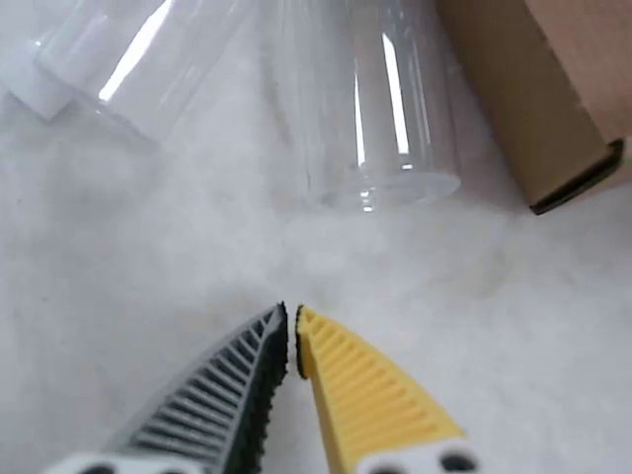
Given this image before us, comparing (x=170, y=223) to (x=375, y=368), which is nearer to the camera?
(x=375, y=368)

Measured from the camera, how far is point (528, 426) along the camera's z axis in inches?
5.37

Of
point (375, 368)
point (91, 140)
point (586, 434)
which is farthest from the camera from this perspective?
point (91, 140)

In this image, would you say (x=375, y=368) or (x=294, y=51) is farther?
(x=294, y=51)

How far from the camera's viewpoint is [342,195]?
0.153m

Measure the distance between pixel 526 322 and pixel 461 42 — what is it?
0.092 meters

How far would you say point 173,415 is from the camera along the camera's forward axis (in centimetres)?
8.7

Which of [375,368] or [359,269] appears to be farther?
[359,269]

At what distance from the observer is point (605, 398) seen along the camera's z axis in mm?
134

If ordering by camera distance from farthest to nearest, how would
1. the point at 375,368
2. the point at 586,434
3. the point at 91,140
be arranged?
the point at 91,140
the point at 586,434
the point at 375,368

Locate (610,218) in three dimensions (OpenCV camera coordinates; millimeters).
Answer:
(92, -6, 140)

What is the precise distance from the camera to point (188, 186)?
0.165 m

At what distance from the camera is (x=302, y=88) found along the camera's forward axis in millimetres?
161

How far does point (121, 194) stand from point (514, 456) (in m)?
0.161

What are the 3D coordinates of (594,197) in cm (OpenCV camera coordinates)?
(8.8, -1.3, 14.1)

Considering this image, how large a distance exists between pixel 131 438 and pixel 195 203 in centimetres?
9.6

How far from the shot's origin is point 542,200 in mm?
135

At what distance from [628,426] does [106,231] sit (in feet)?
0.607

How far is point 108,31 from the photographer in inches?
6.62

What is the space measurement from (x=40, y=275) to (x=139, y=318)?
4.4 centimetres

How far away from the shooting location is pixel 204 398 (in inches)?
3.63

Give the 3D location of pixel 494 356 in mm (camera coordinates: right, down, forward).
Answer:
(56, 37, 141)

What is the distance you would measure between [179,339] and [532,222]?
0.126 m
